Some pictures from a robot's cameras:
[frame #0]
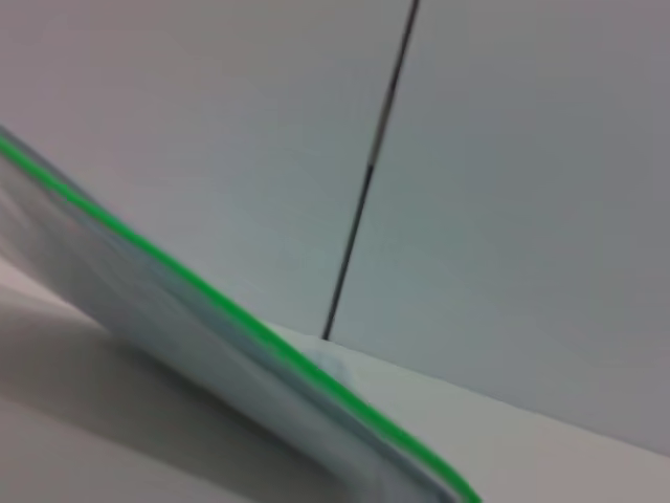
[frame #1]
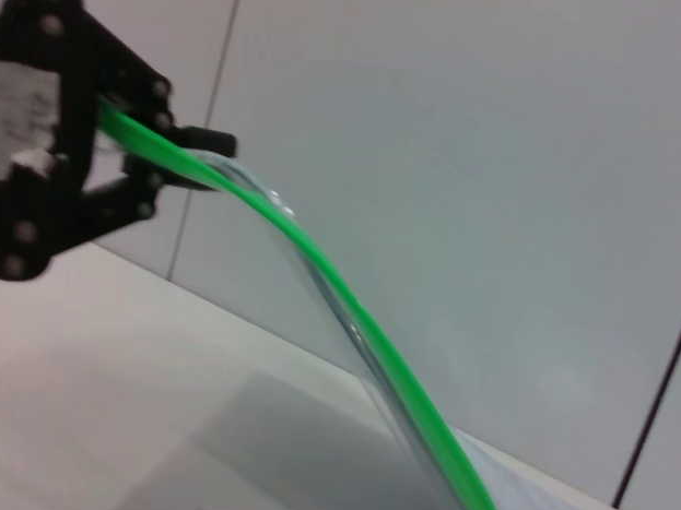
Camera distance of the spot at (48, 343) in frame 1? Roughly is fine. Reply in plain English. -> The spot at (48, 343) in frame 1 sits about 0.42 m away.
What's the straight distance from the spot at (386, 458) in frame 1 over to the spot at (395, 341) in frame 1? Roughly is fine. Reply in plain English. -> My estimate is 0.10 m.
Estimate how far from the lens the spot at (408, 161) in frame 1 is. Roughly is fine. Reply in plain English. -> It's about 0.47 m away.
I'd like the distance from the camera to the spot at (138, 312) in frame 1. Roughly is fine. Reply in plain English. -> Somewhere near 0.51 m.
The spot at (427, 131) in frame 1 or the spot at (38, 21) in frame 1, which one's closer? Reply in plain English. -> Going with the spot at (38, 21) in frame 1.
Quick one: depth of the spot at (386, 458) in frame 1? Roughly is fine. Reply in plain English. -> It's roughly 0.41 m from the lens.
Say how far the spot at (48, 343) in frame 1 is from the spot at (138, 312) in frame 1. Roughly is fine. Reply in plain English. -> My estimate is 0.10 m.
